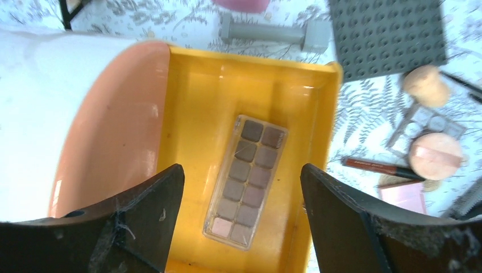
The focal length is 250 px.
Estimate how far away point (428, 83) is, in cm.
27.9
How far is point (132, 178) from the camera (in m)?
0.156
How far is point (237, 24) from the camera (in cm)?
31.6
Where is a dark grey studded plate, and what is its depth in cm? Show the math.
Location: (387, 30)
Edges: (335, 41), (442, 26)
Size in the image = √((442 - 335)² + (41 - 26)²) = 108 px
Real size ≈ 12.7 cm
Depth = focal length × real size / size in the image = 250 × 12.7 / 108 = 29.4 cm
